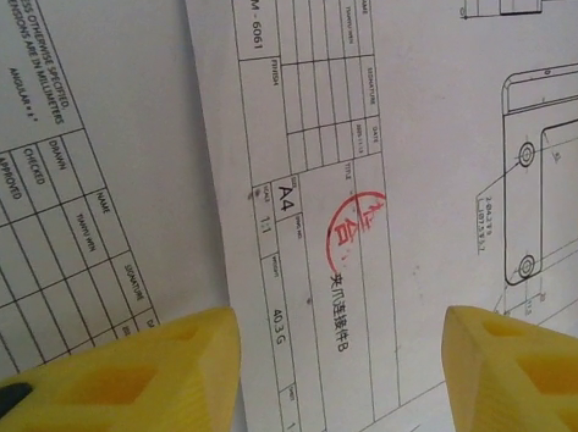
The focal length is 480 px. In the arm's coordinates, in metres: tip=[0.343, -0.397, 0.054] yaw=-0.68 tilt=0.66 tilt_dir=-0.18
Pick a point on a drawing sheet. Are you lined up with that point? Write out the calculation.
Drawing sheet: at (428, 45)
Where the gripper would land, going straight down: (272, 279)
Error right in the image: about 0.049 m
Error up in the image: about 0.057 m
Image right, in the arm's axes = (cos(yaw), sin(yaw)) = (cos(-0.68), sin(-0.68)) = (0.778, -0.629)
Image up, in the arm's axes = (-sin(yaw), cos(yaw)) = (0.629, 0.778)
Move = error right * image right + error up * image up = 0.049 * (0.778, -0.629) + 0.057 * (0.629, 0.778) = (0.074, 0.014) m
New position = tip + move = (0.343, -0.397) + (0.074, 0.014) = (0.417, -0.383) m
Distance to move = sqrt(0.074^2 + 0.014^2) = 0.075 m
Lined up (within 0.02 m)? 0.075 >= 0.02, so no
